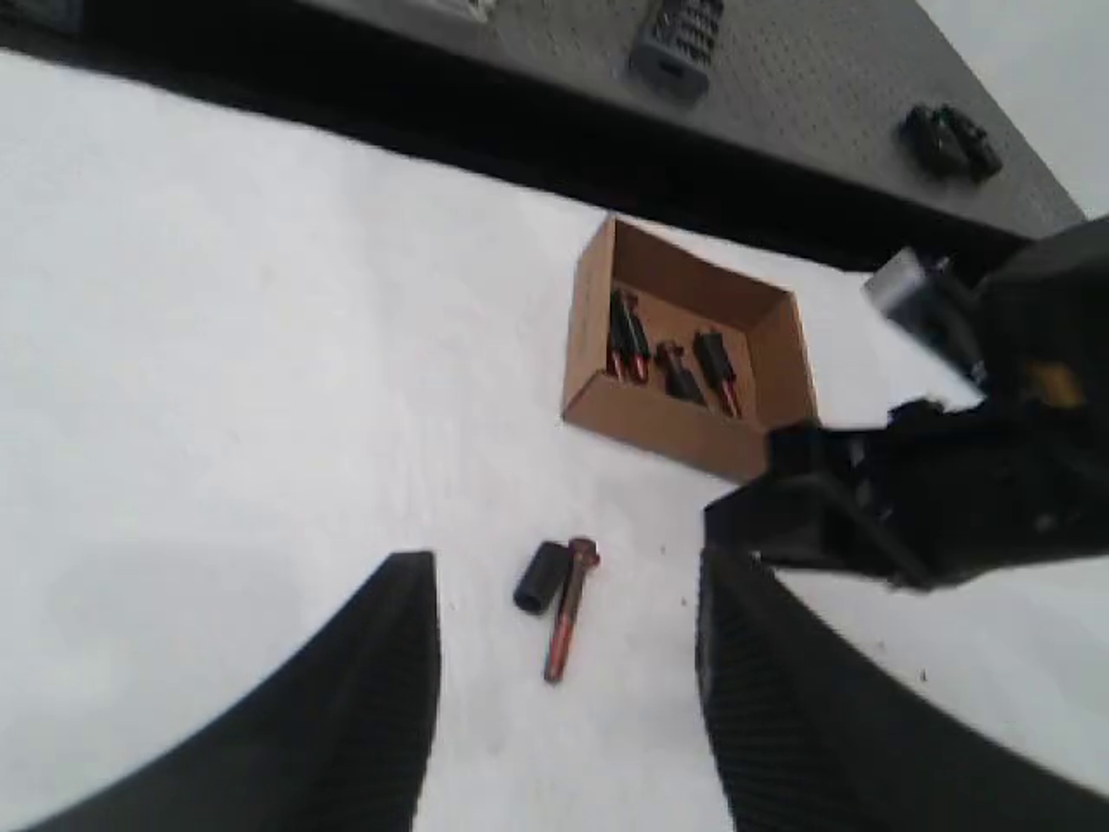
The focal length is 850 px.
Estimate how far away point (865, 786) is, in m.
0.064
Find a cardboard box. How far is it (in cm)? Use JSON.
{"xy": [669, 423], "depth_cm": 48.8}
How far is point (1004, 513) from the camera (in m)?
0.263
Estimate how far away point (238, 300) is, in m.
0.448
